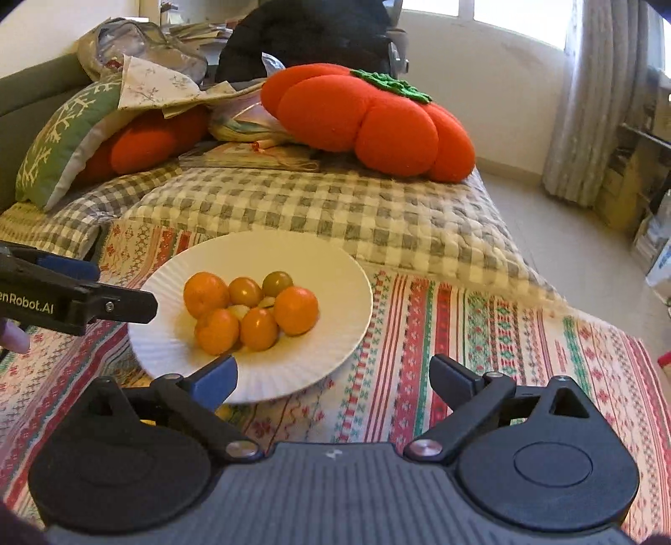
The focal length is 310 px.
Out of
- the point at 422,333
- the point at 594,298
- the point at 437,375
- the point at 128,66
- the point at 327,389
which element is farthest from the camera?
the point at 594,298

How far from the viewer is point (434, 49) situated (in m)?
1.51

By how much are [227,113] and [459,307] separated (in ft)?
1.76

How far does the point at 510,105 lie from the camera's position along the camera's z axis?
61.41 inches

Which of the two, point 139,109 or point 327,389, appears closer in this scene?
point 327,389

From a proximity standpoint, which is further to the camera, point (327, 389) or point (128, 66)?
point (128, 66)

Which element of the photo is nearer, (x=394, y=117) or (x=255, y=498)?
(x=255, y=498)

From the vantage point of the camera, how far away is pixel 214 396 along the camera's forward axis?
106mm

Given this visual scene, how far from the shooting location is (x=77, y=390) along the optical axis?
0.20 meters

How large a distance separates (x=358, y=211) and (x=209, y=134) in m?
0.45

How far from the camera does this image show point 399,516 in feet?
0.12

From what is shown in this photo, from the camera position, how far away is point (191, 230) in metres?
0.35

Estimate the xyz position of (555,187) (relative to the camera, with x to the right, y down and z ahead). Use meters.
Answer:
(1.445, -0.631, 1.570)

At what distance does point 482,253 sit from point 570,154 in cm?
188.2

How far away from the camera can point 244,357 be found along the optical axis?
0.24 meters

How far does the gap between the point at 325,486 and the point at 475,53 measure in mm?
2260

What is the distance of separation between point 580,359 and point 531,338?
0.222ft

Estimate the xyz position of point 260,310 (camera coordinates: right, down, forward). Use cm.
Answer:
(-5.7, 2.1, 24.3)

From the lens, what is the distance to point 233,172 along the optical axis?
0.42m

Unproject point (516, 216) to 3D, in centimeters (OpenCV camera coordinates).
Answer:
(96.2, -35.6, 140.3)

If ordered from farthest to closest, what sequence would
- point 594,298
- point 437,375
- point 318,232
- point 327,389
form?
point 594,298
point 318,232
point 327,389
point 437,375

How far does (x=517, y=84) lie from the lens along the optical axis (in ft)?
4.75

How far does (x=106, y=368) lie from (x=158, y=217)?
21.0cm
